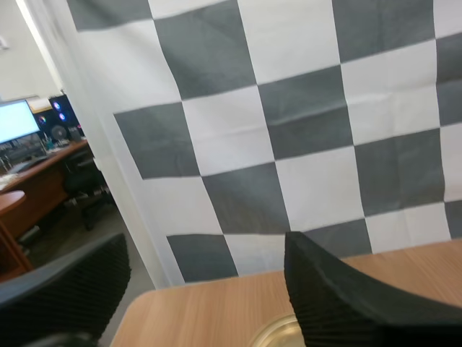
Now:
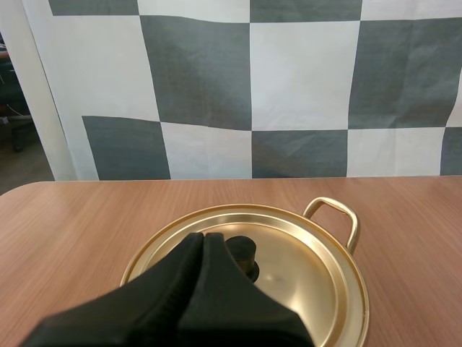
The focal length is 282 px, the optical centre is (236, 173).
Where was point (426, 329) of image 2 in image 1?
out of view
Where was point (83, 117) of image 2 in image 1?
[167, 237]
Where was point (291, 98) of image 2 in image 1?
[316, 205]
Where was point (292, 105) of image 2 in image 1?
[318, 209]
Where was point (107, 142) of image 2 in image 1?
[187, 252]
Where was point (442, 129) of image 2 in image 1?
[442, 204]
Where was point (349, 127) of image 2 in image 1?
[365, 216]
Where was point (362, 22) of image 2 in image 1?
[355, 146]
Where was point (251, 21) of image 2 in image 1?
[275, 159]
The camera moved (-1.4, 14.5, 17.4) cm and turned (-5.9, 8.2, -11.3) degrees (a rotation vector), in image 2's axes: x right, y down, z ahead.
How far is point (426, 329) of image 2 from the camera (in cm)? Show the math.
Match in image 1: out of view, so can't triangulate
Depth by eye ≈ 23.5 cm
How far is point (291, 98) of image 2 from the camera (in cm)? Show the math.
Match in image 1: (316, 205)
Lens distortion: small
Corrected for the turn = (316, 205) rotated by (5.9, -8.2, 11.3) degrees = (269, 186)
Parallax in y = 186 - 98 = 88 px
Pixels from centre = 186 - 173 = 13 px
Depth = (focal length × move down - pixels from centre × move ahead) / parallax = (282 × 14.5 - 13 × 17.4) / 88 = (4089 - 226.2) / 88 = 3862.8 / 88 = 43.9 cm
